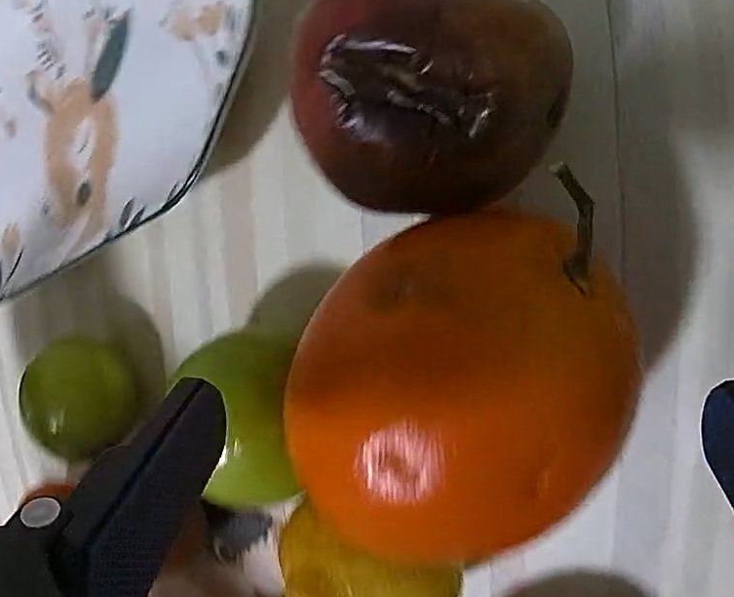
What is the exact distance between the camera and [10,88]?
0.273 meters

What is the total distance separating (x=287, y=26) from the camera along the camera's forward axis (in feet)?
0.620

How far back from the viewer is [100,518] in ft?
0.254

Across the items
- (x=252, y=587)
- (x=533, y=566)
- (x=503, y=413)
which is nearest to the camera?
(x=503, y=413)

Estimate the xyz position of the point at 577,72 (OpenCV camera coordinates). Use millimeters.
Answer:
(56, -60, 147)

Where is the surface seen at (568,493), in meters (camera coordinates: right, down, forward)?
(0.041, 0.042, 0.118)

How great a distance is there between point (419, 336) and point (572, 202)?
2.57 inches

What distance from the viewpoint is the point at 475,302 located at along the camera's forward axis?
0.118 meters

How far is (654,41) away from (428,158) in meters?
0.076

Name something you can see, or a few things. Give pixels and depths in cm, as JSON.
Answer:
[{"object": "stemmed orange", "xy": [462, 382], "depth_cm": 11.4}, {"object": "bruised apple", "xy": [433, 85], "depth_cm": 11.1}]

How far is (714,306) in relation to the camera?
14.0cm

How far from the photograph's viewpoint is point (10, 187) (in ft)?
0.927

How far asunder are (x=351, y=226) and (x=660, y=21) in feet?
0.362

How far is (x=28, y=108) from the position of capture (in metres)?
0.266

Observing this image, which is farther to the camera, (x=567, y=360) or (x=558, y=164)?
(x=558, y=164)

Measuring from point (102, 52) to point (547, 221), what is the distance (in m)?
0.205

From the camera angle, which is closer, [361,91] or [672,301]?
[361,91]

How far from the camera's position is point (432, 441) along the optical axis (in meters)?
0.115
